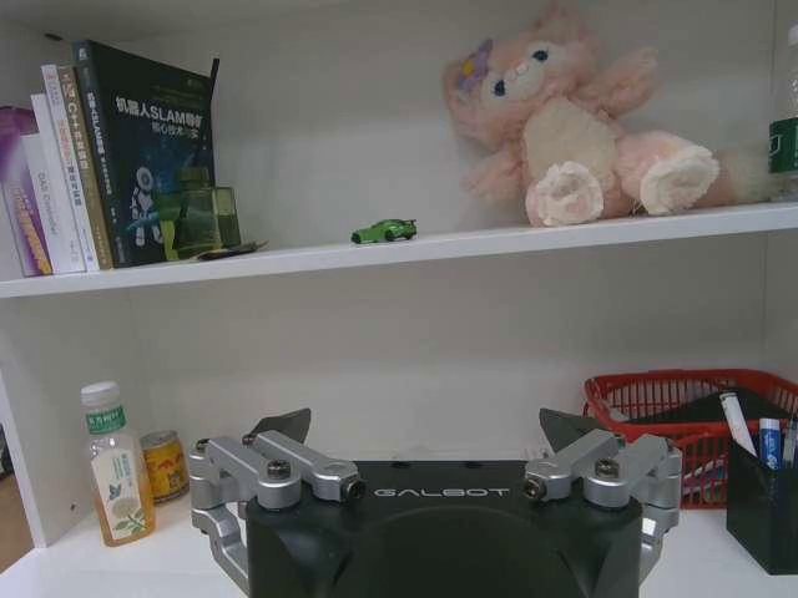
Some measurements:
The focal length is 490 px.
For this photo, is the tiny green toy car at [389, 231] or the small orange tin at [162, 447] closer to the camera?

the tiny green toy car

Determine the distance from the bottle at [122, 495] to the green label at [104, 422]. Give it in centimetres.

9.4 cm

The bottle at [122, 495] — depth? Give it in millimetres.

605 mm

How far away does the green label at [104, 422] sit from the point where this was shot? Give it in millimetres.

598 mm

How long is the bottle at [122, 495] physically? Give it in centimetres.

20.7 cm

